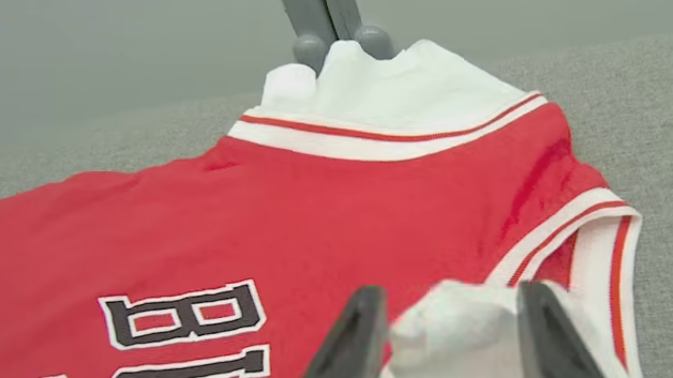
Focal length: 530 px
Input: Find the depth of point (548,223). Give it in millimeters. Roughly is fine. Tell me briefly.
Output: Close to 190 millimetres.
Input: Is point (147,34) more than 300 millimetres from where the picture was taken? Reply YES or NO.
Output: YES.
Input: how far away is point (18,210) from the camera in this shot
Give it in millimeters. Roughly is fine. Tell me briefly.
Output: Somewhere near 307 millimetres.
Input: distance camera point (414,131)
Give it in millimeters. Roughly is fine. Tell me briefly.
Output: 256 millimetres, roughly.
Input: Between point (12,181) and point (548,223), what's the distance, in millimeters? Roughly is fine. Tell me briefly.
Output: approx 300 millimetres
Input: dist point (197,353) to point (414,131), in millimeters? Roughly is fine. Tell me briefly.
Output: approx 137 millimetres
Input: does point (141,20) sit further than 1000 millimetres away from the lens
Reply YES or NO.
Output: NO.
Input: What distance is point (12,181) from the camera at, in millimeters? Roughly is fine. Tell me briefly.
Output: Roughly 336 millimetres.
